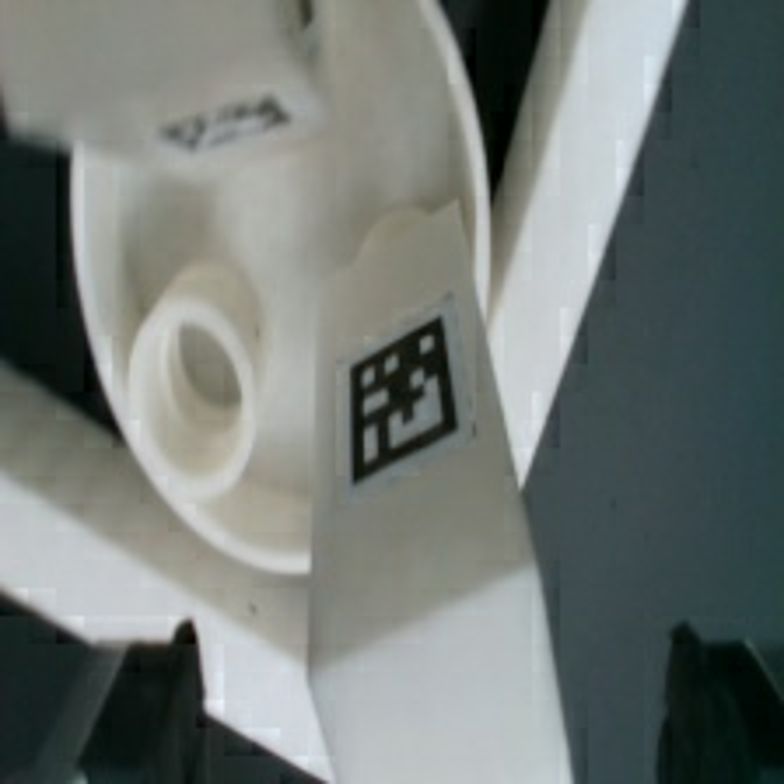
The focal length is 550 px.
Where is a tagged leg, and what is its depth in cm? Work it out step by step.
Location: (421, 526)
Edges: (315, 524), (515, 490)
Span in the image = sqrt((515 - 315)**2 + (524 - 490)**2) = 203 px
Physical span ~ 3.6 cm
Distance = focal length * physical span / span in the image = 550 * 3.6 / 203 = 9.8 cm
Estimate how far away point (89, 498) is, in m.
0.156
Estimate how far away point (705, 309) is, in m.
0.176
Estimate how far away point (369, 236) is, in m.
0.156
